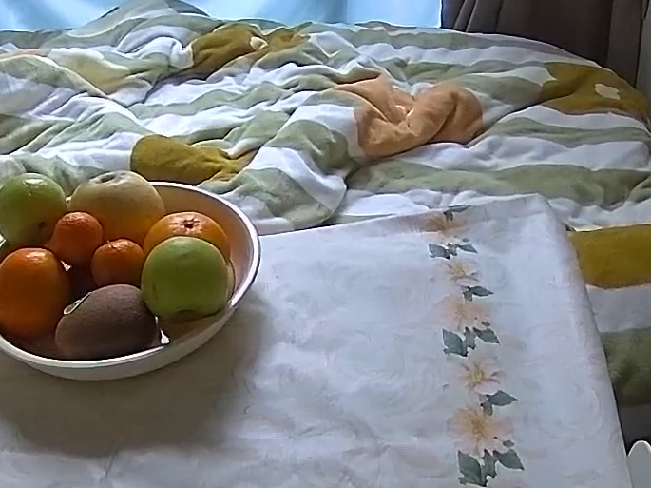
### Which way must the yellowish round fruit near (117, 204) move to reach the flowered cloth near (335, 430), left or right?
right

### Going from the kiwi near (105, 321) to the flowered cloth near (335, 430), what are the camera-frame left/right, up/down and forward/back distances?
13.4 cm to the right, then 6.1 cm down, then 0.7 cm back

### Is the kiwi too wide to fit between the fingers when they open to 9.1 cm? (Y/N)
N

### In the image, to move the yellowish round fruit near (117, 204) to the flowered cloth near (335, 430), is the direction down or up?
down

